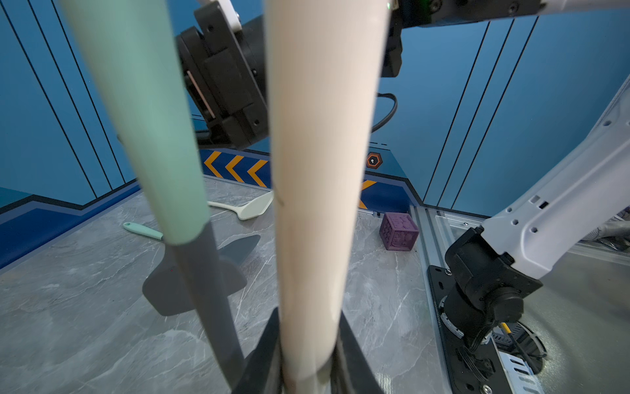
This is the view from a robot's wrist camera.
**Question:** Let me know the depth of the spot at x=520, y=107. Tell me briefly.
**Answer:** The camera sees the spot at x=520, y=107 at a depth of 18.0 inches.

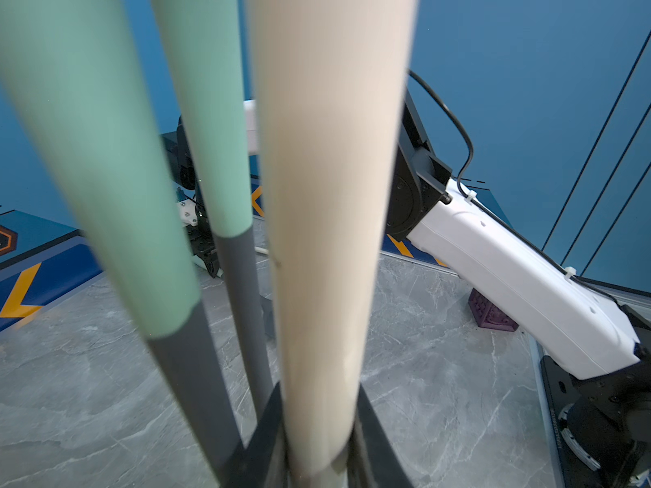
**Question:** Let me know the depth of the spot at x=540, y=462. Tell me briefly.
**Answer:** The camera sees the spot at x=540, y=462 at a depth of 11.7 inches.

